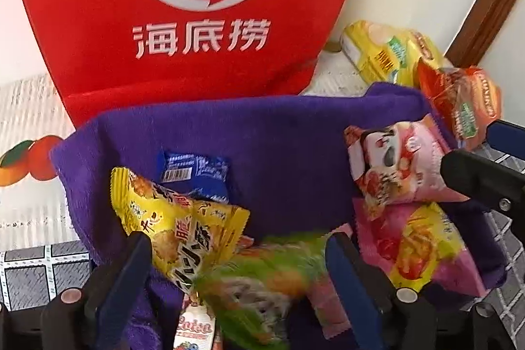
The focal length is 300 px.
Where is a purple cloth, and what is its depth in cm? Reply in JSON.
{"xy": [285, 149], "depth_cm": 24.5}
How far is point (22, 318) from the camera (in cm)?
6.1
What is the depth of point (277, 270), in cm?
15.8
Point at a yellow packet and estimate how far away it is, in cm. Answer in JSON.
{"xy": [191, 234], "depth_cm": 15.4}
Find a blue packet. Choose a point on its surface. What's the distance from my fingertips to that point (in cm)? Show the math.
Where the fingertips would meet: at (237, 236), depth ~ 13.1 cm
Blue packet: at (194, 175), depth ~ 20.8 cm
Forward = object depth - fingertip depth = 20.8 - 13.1 = 7.7 cm
Right of the fingertips ~ -3.1 cm
Down from the fingertips ~ -2.3 cm
Distance = sqrt(forward**2 + right**2 + down**2) = sqrt(7.7**2 + (-3.1)**2 + (-2.3)**2) = 8.6 cm
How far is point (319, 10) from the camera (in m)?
0.194
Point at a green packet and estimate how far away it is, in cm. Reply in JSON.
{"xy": [250, 293], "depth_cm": 14.6}
